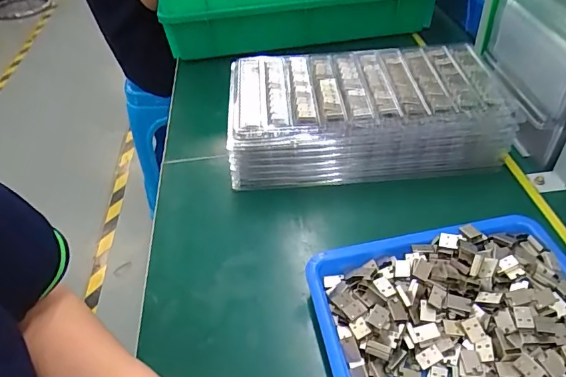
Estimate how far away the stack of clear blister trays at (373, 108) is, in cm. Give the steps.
Edge pixels: (227, 125), (519, 106)
Real size ~ 34.2 cm
Apparent size = sqrt((519 - 227)**2 + (125 - 106)**2) = 293 px
Focal length ~ 440 px
Depth = focal length * real size / apparent size = 440 * 34.2 / 293 = 51.4 cm
